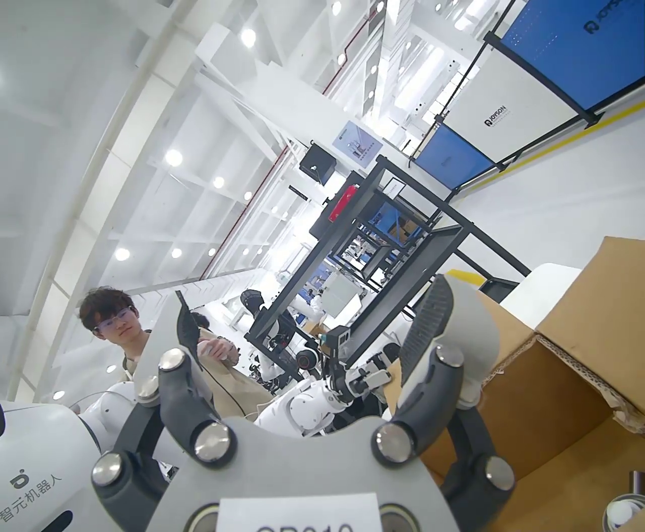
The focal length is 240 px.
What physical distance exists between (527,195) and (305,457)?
290.0 cm

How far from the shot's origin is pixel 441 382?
0.223ft

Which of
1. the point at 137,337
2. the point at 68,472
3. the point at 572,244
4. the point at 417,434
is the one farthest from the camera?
the point at 572,244

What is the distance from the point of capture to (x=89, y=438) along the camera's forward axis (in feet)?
1.262

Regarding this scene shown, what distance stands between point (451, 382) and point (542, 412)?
0.326 meters

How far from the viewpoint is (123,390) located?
49.8 centimetres

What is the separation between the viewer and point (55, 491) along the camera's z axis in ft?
0.988

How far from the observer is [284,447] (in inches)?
2.37

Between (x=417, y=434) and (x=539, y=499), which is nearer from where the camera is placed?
(x=417, y=434)

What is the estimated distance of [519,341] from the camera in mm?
261

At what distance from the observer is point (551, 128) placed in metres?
2.058

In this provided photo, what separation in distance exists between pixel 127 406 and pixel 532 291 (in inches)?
34.96

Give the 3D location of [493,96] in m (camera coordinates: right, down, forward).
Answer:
(1.804, -1.695, 2.200)

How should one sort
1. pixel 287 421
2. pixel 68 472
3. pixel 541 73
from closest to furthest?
pixel 68 472, pixel 287 421, pixel 541 73

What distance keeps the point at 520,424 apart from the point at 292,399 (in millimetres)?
411

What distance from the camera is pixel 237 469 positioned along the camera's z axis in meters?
0.057

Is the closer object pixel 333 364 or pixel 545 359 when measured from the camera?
pixel 545 359

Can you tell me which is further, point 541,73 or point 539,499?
point 541,73

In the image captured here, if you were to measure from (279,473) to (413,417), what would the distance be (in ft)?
0.118

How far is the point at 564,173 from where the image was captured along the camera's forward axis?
5.748ft

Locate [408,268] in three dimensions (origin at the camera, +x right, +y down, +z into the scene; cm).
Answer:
(39.6, 0.7, 98.4)

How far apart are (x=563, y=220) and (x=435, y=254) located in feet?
4.708

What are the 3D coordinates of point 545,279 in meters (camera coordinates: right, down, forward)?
(0.523, 0.024, 0.508)
